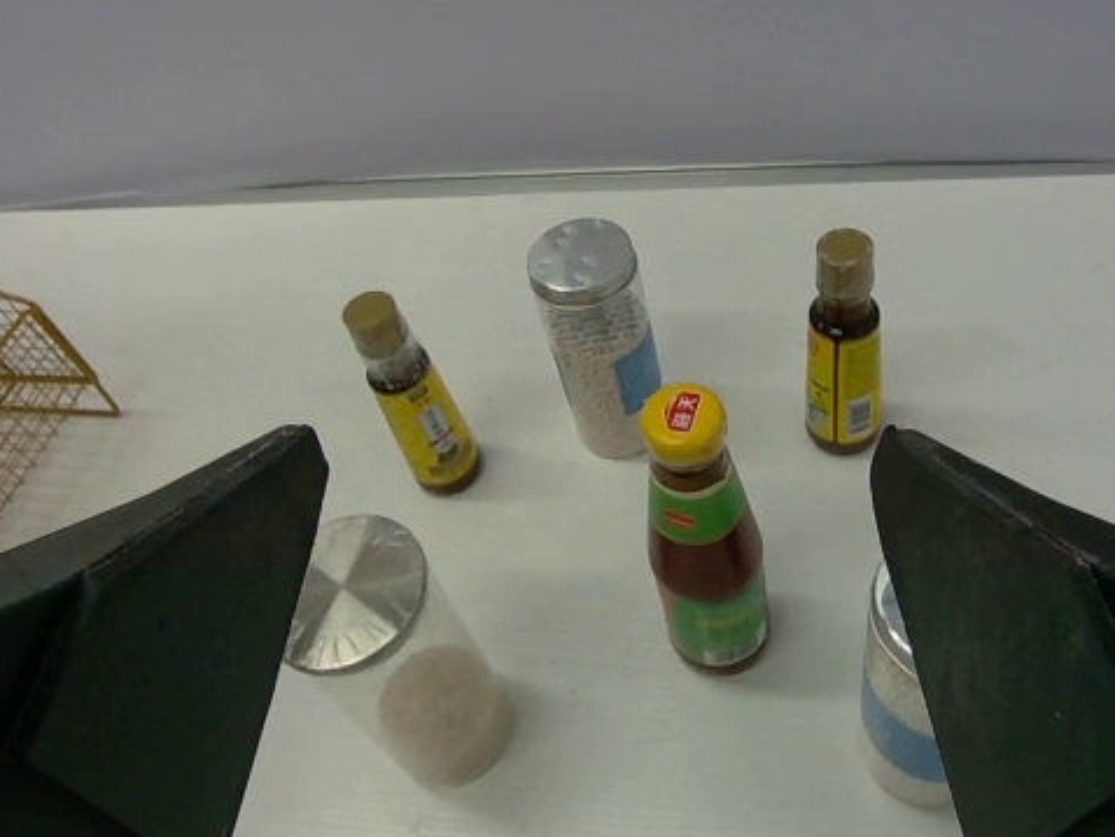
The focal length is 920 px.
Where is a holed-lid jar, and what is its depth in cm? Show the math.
Location: (591, 343)
Opposite edges: (553, 354), (649, 324)
Size in pixels = √((649 - 553)² + (354 - 324)²) = 101 px
Real size ≈ 5.5 cm
Distance = focal length × real size / size in pixels = 920 × 5.5 / 101 = 50.1 cm
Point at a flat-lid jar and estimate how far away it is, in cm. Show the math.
Location: (414, 658)
Opposite edges: (348, 709), (447, 601)
Size in pixels = √((447 - 348)² + (709 - 601)²) = 147 px
Real size ≈ 5.8 cm
Distance = focal length × real size / size in pixels = 920 × 5.8 / 147 = 36.3 cm
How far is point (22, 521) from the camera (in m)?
0.626
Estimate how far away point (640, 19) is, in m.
0.676
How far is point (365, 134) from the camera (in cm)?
80.6
